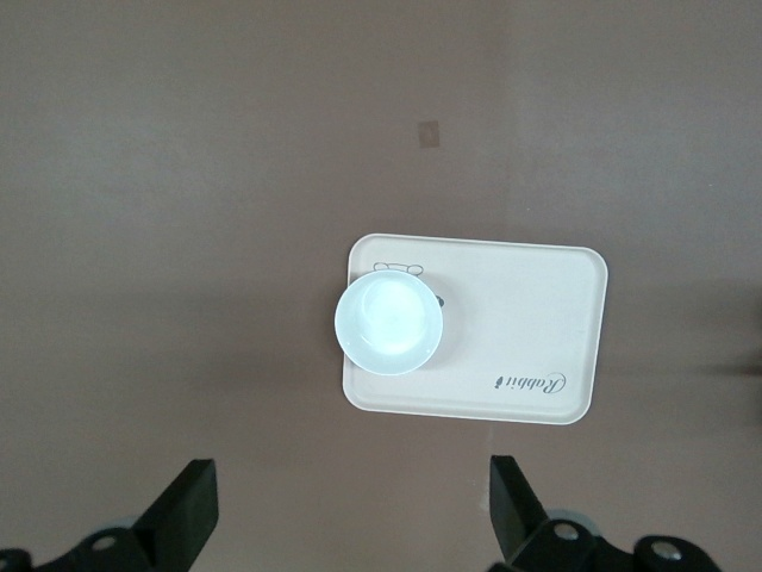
> How much further along its pointing direction must the tool tip go to reach the level of the white bowl at pixel (387, 322)?
383 mm.
> Looking at the image, is the white bowl at pixel (387, 322) situated on the gripper's left or right?
Right.
